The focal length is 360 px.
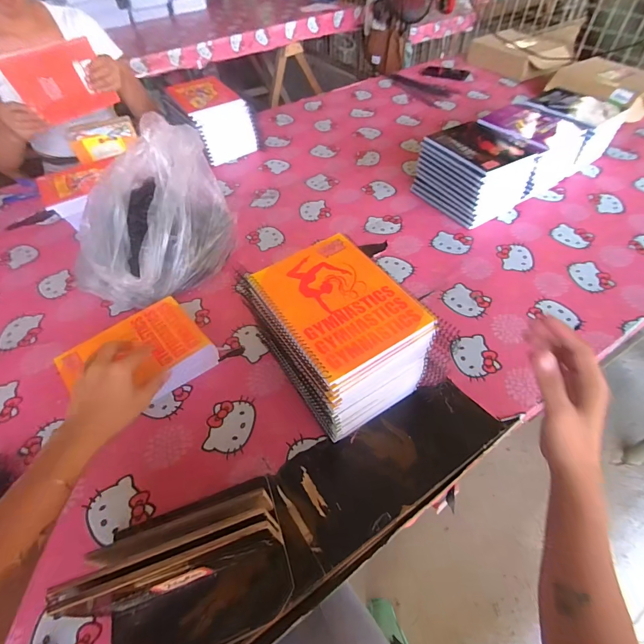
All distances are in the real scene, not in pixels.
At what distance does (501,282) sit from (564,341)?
0.394 m

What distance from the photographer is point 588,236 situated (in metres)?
0.774

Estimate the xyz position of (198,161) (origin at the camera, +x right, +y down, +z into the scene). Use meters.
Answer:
(-0.236, -0.310, 0.726)

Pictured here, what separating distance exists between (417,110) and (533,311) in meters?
0.911

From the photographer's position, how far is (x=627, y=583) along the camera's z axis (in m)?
1.223

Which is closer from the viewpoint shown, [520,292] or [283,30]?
[520,292]

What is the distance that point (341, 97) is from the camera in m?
1.333

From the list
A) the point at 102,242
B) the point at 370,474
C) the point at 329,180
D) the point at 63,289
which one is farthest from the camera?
the point at 329,180

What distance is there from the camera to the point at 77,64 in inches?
36.92

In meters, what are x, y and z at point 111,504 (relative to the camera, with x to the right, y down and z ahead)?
(-0.284, 0.248, 0.495)

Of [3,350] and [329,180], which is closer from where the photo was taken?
[3,350]

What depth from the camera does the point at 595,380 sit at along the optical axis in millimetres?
323

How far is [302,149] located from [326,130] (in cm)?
14.8

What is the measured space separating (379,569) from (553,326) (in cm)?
119.4

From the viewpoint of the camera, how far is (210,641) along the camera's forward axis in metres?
0.389

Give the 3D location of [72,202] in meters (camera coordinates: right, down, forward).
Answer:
(-0.552, -0.263, 0.846)

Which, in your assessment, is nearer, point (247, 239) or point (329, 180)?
point (247, 239)

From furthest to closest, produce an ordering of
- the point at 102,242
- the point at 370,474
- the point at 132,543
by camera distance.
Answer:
the point at 102,242 → the point at 370,474 → the point at 132,543

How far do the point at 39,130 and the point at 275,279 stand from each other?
3.132ft

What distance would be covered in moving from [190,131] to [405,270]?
49.1 cm

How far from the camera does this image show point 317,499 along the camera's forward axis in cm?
47.8

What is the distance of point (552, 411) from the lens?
0.329 m

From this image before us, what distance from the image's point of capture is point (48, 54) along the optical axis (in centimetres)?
90.9
